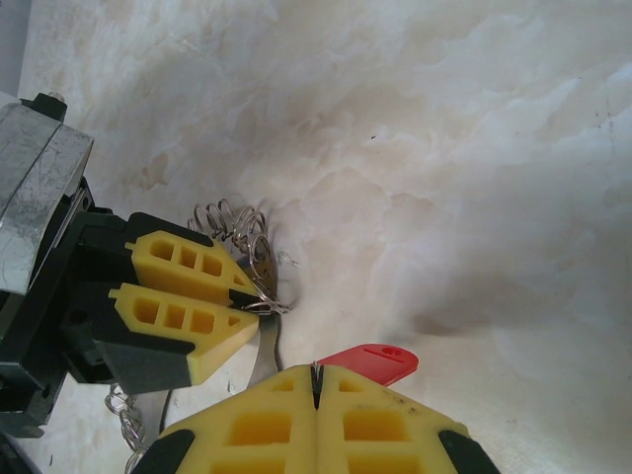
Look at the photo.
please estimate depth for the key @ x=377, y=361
12 centimetres
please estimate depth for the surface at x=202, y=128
26 centimetres
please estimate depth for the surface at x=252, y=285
19 centimetres
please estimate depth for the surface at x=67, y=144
12 centimetres
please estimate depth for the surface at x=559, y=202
12 centimetres
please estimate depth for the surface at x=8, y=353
13 centimetres
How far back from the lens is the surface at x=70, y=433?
34 centimetres
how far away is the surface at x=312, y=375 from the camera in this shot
8 centimetres
